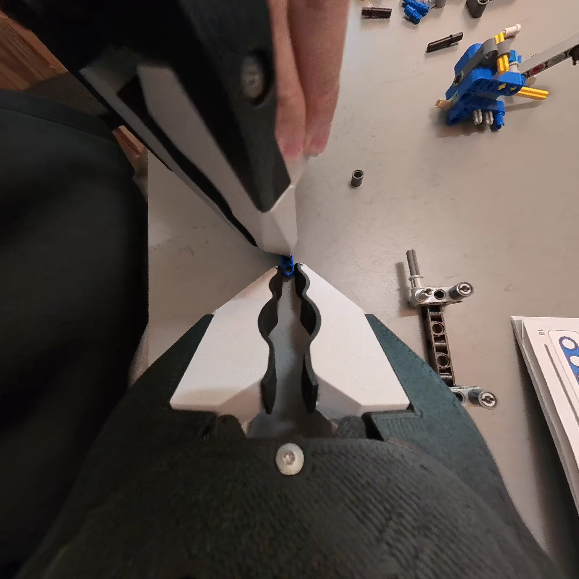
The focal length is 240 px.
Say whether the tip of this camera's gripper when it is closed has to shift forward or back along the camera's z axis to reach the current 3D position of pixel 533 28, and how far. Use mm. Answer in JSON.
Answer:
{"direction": "forward", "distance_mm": 25}

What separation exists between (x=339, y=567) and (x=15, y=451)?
0.616 feet

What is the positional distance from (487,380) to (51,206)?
282mm

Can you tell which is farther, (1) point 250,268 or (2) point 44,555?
(1) point 250,268

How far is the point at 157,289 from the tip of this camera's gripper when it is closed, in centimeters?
9.3

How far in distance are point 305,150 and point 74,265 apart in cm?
16.5

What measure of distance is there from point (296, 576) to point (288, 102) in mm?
101

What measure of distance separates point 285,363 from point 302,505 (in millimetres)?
98

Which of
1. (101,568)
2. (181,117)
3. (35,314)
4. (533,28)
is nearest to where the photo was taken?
(101,568)

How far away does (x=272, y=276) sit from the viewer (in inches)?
4.65

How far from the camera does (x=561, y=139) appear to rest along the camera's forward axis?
152 millimetres

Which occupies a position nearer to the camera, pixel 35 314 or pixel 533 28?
pixel 35 314

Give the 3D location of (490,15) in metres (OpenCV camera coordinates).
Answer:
(0.154, -0.210, 0.187)

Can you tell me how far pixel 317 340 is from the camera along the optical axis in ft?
0.272

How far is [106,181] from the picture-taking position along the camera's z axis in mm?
194

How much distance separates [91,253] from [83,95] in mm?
264

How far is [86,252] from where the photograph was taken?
0.542 ft

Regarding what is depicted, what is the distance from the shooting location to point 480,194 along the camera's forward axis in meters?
0.151

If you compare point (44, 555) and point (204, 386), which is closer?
point (44, 555)

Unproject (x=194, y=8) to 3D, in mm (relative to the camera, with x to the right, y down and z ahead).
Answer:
(-13, -38, 33)

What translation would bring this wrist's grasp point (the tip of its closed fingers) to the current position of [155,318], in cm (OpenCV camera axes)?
(-8.9, 3.4, 0.8)

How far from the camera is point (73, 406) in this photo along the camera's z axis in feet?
0.482

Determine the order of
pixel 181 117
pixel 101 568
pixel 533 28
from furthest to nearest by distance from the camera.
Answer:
pixel 533 28 → pixel 181 117 → pixel 101 568

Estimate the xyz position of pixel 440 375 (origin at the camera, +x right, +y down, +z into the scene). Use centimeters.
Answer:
(7.7, 4.4, 12.4)

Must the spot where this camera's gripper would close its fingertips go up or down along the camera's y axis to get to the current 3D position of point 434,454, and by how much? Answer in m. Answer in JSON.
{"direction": "down", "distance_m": 0.051}

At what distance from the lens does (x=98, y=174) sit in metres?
0.193

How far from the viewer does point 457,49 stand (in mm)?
183
